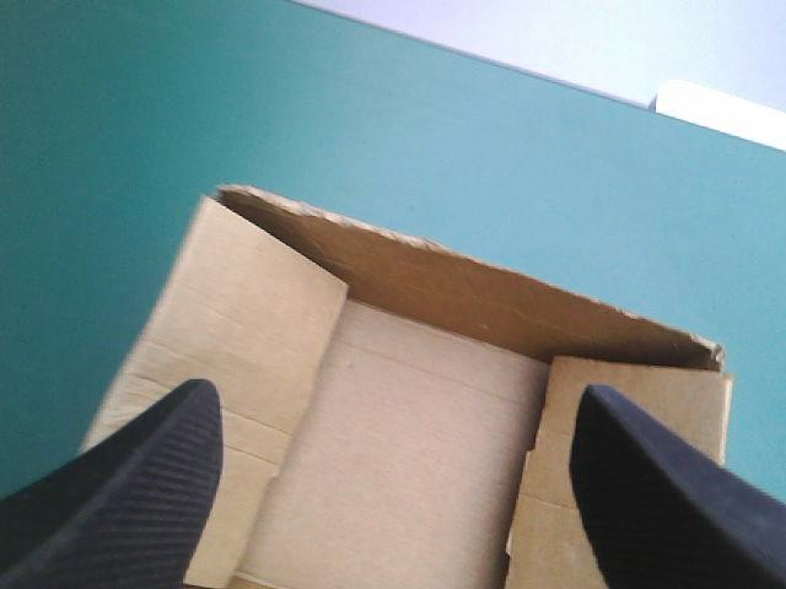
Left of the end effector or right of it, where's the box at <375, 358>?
left
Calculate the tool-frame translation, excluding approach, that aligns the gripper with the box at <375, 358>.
Left 0.5 in, down 5.1 in
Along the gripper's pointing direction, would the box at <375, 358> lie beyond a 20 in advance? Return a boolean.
False
